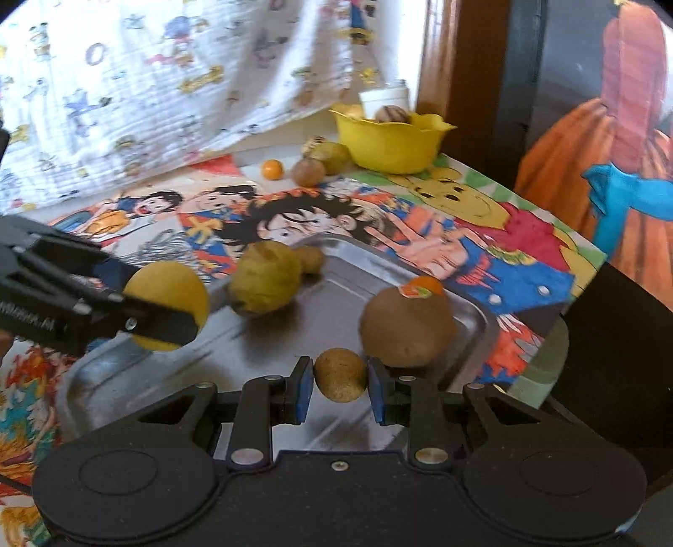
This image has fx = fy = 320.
The width across the greenish-yellow fruit at pixel 265,282 works out to 0.050 m.
The width across the brown fruit at pixel 405,331 works out to 0.062 m.
For the brown fruit at pixel 405,331 versus the round yellow fruit at pixel 173,285, the deeper object is the brown fruit.
